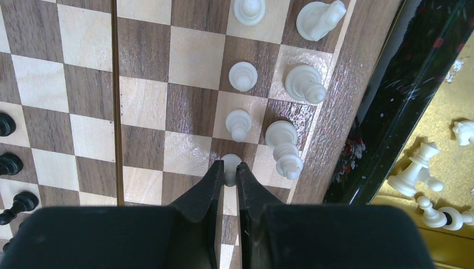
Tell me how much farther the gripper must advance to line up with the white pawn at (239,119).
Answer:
19 mm
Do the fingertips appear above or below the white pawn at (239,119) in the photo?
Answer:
below
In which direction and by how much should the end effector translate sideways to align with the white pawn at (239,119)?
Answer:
6 mm right
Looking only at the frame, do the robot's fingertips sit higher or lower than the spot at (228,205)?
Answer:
higher
